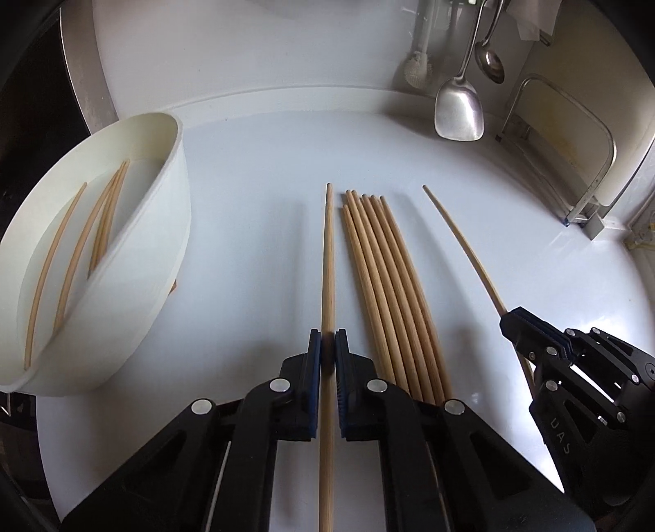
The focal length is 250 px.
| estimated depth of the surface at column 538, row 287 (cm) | 18.0 |
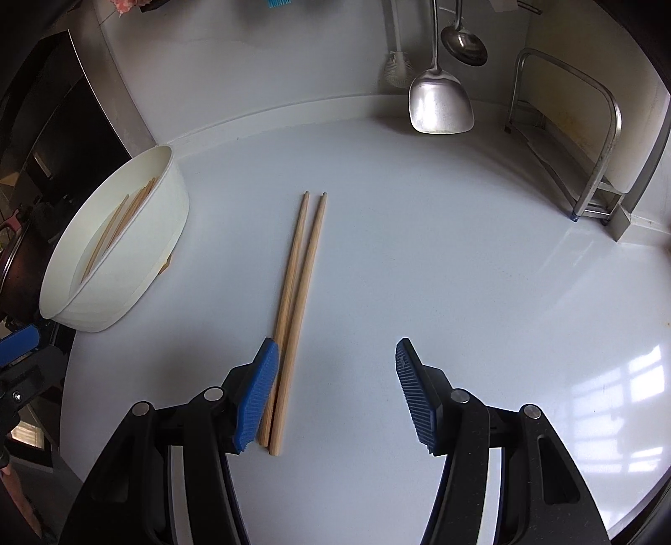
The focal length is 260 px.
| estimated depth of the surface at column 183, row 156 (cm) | 40.2 |
